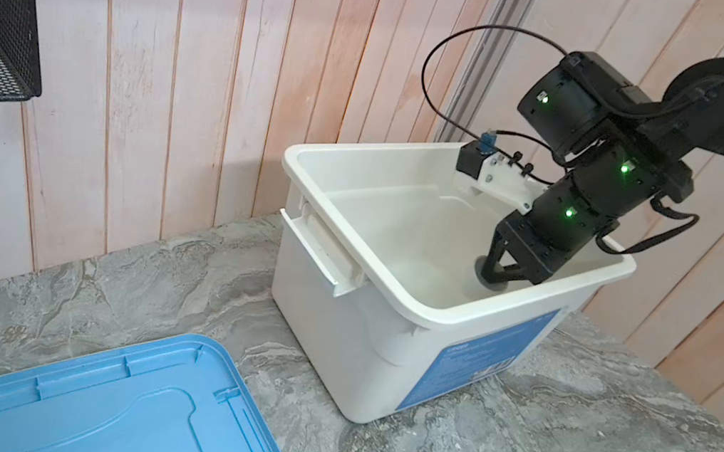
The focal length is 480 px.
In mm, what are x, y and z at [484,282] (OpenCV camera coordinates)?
(129, 60, 560)

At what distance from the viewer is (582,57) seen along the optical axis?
444mm

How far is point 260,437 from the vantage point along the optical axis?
0.41 m

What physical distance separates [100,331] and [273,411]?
186 mm

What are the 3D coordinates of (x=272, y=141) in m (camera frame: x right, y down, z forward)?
(-0.122, -0.103, 0.625)

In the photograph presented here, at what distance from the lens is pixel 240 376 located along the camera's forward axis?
1.425ft

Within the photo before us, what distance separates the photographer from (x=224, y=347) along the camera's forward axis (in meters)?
0.45

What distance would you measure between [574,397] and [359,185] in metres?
0.36

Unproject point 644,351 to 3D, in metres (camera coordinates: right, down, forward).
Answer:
(0.421, 0.184, 0.816)

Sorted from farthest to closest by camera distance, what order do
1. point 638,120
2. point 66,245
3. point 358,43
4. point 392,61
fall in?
point 392,61
point 358,43
point 66,245
point 638,120

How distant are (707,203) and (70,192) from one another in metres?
0.81

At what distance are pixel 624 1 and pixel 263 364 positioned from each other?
2.239ft

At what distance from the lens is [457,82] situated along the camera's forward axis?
88.4 centimetres

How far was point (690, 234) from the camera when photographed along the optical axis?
0.76 metres

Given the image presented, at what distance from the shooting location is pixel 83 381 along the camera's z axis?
38.2 centimetres

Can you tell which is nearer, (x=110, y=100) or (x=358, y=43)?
(x=110, y=100)

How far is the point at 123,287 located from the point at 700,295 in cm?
77.7

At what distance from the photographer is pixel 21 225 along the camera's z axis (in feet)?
1.38

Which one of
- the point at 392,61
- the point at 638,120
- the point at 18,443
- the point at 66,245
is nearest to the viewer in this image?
the point at 18,443

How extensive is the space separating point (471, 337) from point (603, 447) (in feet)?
0.87

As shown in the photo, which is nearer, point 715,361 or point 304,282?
point 304,282

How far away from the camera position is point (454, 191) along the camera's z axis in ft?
2.24

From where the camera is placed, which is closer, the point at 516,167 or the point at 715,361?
the point at 516,167
